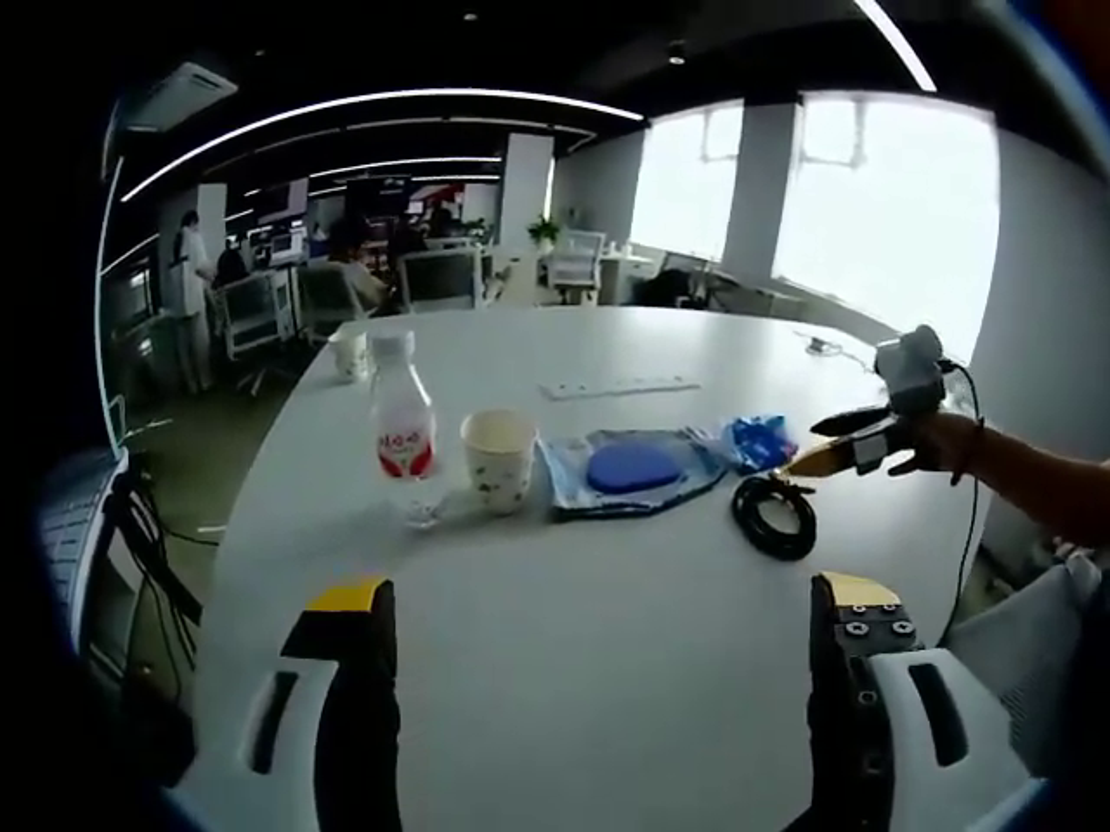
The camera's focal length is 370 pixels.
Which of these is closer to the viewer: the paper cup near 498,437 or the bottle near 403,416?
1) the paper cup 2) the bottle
2
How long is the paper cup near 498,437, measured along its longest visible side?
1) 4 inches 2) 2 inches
1
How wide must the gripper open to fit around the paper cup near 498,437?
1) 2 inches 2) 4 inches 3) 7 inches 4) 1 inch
1
